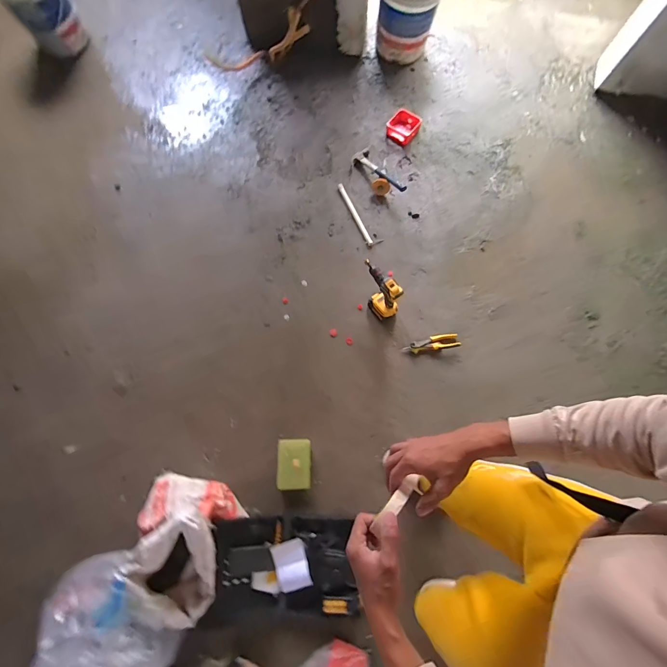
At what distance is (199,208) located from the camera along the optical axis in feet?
4.96

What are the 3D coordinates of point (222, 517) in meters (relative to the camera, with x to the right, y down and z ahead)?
(-0.360, 0.598, 1.096)

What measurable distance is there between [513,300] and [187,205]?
1472mm

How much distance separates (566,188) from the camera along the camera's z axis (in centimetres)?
152.3

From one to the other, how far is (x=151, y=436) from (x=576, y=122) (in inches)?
92.84

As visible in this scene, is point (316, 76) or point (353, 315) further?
point (316, 76)

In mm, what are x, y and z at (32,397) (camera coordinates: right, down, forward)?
(-1079, 231, 1212)

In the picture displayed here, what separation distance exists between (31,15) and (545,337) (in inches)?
100.72

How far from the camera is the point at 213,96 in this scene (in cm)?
165.0

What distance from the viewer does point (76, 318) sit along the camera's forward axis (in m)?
1.36

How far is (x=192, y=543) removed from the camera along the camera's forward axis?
38.05 inches

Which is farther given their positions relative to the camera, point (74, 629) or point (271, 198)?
point (271, 198)

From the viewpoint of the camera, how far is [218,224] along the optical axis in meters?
1.52

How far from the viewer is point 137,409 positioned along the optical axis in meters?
1.29

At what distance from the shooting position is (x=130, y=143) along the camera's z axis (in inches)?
60.02

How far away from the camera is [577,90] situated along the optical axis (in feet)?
5.68

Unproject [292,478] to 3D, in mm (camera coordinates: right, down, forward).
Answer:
(-147, 516, 1203)

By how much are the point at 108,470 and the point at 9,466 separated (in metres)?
0.57

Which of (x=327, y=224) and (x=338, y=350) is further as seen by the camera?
(x=327, y=224)

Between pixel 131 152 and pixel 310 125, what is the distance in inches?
32.34

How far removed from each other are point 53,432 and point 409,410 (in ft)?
4.26
